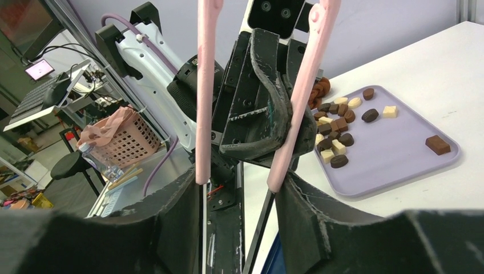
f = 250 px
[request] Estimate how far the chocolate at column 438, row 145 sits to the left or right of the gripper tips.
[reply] right 34.7 centimetres
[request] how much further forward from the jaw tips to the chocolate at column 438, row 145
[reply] 17.9 centimetres
